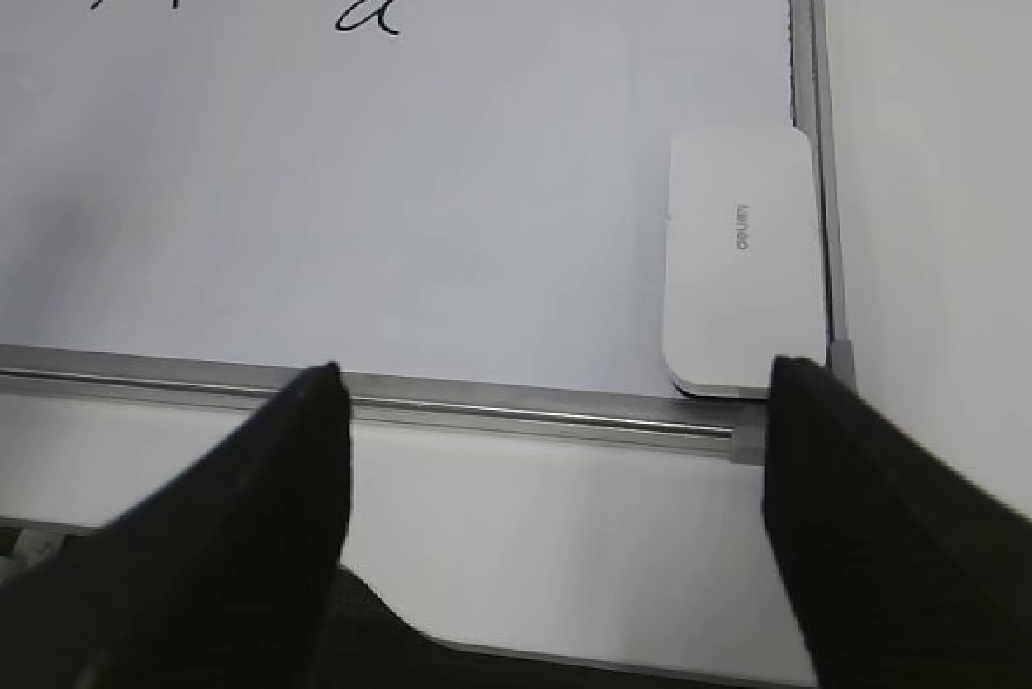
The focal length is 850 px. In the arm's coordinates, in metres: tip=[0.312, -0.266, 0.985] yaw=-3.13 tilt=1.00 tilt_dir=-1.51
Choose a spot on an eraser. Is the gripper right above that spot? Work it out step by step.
Eraser: at (743, 262)
Where the gripper would land: (592, 648)
Error right in the image ≈ 0.069 m
Error up in the image ≈ 0.135 m
Image right, in the arm's axes = (cos(yaw), sin(yaw)) = (cos(-3.13), sin(-3.13)) = (-1.000, -0.012)
Image up, in the arm's axes = (-sin(yaw), cos(yaw)) = (0.012, -1.000)
Move = error right · image right + error up · image up = 0.069 · (-1.000, -0.012) + 0.135 · (0.012, -1.000) = (-0.067, -0.136) m
Target = tip + move = (0.312, -0.266) + (-0.067, -0.136) = (0.245, -0.402) m
Length of the move = √((-0.067)² + (-0.136)²) = 0.152 m
Lined up (within 0.02 m)? 0.152 ≥ 0.02, so no
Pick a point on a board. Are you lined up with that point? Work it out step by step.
Board: at (436, 199)
Where the gripper would land: (592, 648)
Error right in the image ≈ -0.070 m
Error up in the image ≈ 0.206 m
Image right, in the arm's axes = (cos(yaw), sin(yaw)) = (cos(-3.13), sin(-3.13)) = (-1.000, -0.012)
Image up, in the arm's axes = (-sin(yaw), cos(yaw)) = (0.012, -1.000)
Move = error right · image right + error up · image up = -0.070 · (-1.000, -0.012) + 0.206 · (0.012, -1.000) = (0.072, -0.205) m
Target = tip + move = (0.312, -0.266) + (0.072, -0.205) = (0.384, -0.471) m
Length of the move = √(0.072² + (-0.205)²) = 0.217 m
Lined up (within 0.02 m)? 0.217 ≥ 0.02, so no
